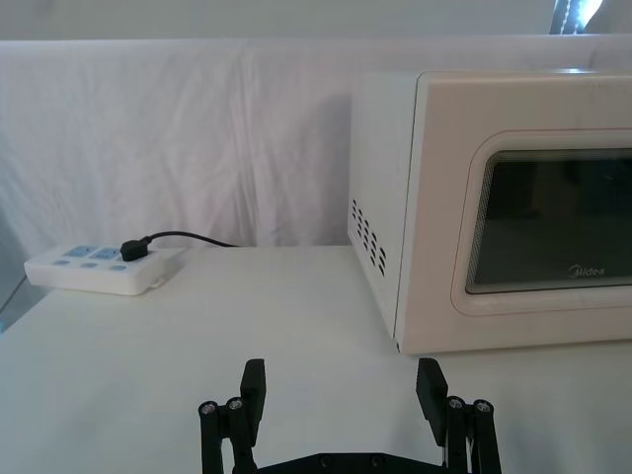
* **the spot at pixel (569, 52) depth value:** 59 cm.
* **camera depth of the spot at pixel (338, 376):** 35 cm.
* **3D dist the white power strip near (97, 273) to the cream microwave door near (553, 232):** 51 cm.
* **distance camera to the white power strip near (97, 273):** 49 cm.
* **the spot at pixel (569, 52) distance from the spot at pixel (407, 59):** 25 cm.
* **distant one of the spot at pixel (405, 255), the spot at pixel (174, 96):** The spot at pixel (174, 96).
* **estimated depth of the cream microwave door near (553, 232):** 34 cm.
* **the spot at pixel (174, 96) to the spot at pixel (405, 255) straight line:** 46 cm.
